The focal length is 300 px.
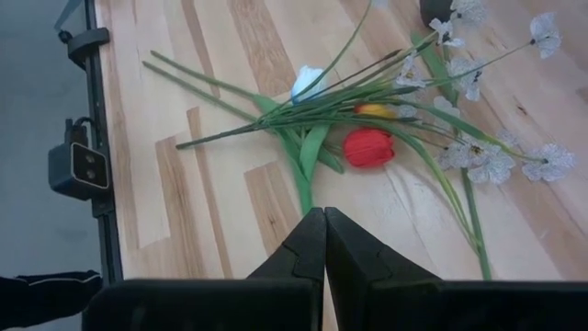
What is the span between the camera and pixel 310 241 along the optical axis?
77 millimetres

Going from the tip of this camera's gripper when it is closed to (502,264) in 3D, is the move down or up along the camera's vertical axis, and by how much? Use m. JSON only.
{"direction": "down", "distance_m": 0.062}

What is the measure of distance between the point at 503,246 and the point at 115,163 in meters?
0.40

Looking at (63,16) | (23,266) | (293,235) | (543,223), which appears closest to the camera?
(293,235)

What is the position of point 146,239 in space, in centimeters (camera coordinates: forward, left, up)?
(29.9, 15.0, -7.3)

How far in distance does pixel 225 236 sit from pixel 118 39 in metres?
0.33

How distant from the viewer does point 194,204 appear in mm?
305

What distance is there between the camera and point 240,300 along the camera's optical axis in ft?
0.12

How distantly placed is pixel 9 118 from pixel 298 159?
1.95 m

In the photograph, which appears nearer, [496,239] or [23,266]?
[496,239]

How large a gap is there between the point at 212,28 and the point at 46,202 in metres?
1.41

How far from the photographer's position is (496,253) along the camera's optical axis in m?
0.25

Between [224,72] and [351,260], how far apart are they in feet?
1.10

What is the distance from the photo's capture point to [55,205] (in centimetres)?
130.7

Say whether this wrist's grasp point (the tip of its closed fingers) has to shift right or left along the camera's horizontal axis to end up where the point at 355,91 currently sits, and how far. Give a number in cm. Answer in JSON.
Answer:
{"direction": "right", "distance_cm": 4.5}

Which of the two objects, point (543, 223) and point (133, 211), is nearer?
point (543, 223)

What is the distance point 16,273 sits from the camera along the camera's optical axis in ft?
3.98

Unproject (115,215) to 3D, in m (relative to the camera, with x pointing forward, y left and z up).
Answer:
(0.314, 0.190, -0.051)

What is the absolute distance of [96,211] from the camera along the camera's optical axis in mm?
316

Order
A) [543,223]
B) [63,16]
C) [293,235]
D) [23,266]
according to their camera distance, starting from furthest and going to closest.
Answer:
[63,16]
[23,266]
[543,223]
[293,235]

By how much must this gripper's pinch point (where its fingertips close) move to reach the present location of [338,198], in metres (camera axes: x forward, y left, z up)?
(0.177, -0.031, -0.011)

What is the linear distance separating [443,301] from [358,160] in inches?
9.63

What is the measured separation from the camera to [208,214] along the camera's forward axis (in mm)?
300

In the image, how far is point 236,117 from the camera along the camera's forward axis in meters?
0.34

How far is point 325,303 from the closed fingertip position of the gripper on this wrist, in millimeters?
177

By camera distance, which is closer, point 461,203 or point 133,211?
point 461,203

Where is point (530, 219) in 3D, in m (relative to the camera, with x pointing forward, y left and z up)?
(0.254, -0.203, -0.045)
